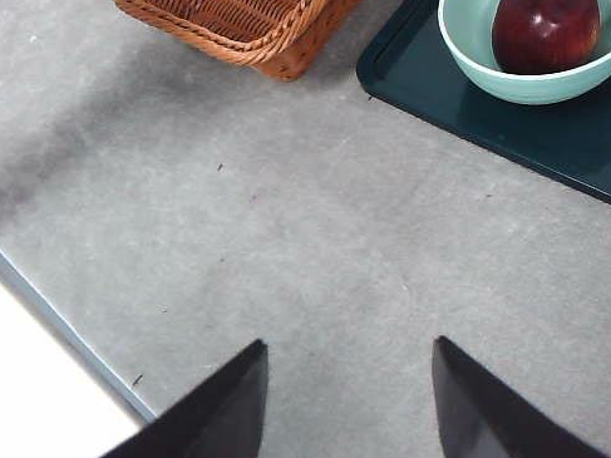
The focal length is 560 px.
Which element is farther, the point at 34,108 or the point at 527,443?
the point at 34,108

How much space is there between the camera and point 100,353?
1.275 feet

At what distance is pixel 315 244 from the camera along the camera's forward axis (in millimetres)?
367

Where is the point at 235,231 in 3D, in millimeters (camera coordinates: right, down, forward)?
(-48, 2, 395)

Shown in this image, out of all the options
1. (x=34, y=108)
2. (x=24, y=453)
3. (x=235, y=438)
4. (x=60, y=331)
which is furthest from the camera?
(x=34, y=108)

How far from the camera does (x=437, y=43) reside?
40.3cm

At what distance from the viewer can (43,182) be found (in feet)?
1.593

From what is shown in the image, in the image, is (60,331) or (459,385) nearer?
(459,385)

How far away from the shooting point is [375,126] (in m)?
0.393

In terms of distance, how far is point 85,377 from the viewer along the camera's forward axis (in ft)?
1.277

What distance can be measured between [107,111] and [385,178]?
26.5cm

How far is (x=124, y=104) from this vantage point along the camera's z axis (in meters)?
0.495

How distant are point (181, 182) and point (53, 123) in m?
0.162

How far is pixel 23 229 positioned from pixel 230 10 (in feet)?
0.805

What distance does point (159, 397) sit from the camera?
0.359m

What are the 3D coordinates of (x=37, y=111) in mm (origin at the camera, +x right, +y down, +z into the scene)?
(-241, -107, 532)

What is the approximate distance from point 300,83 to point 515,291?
229 millimetres

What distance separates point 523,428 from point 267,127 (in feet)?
1.203

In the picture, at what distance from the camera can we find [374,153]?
0.383m

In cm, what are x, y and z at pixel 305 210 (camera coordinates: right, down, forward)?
(0.0, -1.3, 38.2)

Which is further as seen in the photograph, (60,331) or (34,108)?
(34,108)

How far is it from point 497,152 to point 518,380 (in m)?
0.141

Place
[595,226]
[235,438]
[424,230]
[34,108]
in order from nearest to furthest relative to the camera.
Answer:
1. [235,438]
2. [595,226]
3. [424,230]
4. [34,108]
